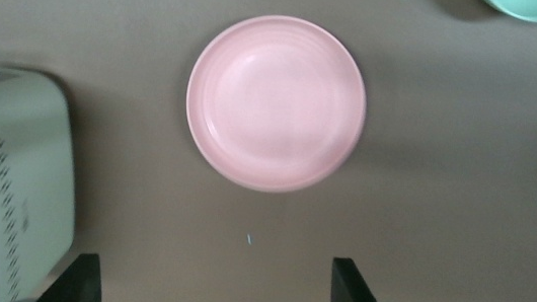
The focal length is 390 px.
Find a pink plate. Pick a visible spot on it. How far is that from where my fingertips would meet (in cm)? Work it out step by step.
Where the fingertips would meet: at (216, 278), depth: about 16.4 cm
Pink plate: at (277, 99), depth: about 45.8 cm
Forward = object depth - fingertip depth = 45.8 - 16.4 = 29.4 cm
Right of the fingertips: about 5.2 cm
Down from the fingertips: about -9.7 cm
Straight-line distance = sqrt(forward^2 + right^2 + down^2) = sqrt(29.4^2 + 5.2^2 + (-9.7)^2) = 31.4 cm
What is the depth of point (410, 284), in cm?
50.9
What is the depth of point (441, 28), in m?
0.426
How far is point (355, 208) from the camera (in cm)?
48.7
